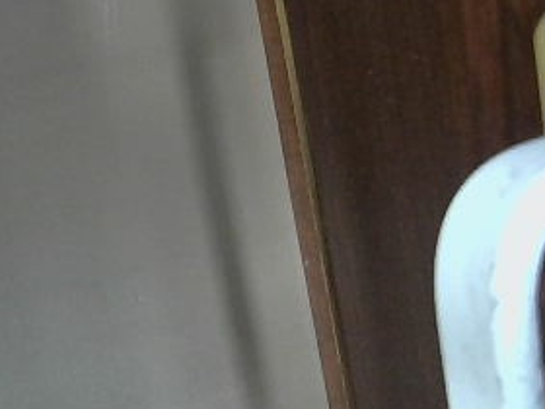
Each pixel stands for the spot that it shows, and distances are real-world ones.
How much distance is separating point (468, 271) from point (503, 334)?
0.036 feet

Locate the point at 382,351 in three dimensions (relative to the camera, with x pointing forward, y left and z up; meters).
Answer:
(0.274, -0.032, -0.044)

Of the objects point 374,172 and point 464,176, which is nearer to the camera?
point 464,176

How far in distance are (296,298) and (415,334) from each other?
0.187 feet

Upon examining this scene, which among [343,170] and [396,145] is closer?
[396,145]

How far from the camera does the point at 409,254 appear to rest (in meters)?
0.248

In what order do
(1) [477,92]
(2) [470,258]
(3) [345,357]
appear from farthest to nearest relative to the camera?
(3) [345,357] → (1) [477,92] → (2) [470,258]

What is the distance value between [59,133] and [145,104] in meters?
0.028

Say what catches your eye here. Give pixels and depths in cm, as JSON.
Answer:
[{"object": "handle", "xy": [507, 376], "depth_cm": 14.0}]

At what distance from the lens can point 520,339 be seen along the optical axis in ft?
0.460

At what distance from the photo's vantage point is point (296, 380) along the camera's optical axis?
30.8 centimetres

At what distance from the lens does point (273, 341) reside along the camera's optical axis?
0.302m

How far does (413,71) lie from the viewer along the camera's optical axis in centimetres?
22.5

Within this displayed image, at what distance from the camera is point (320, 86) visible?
0.266 m

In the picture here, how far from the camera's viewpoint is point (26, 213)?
256 mm

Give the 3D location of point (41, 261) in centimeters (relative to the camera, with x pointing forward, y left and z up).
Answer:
(26.0, 6.7, -1.7)

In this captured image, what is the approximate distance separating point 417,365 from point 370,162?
0.059 meters

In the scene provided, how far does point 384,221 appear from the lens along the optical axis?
0.255m
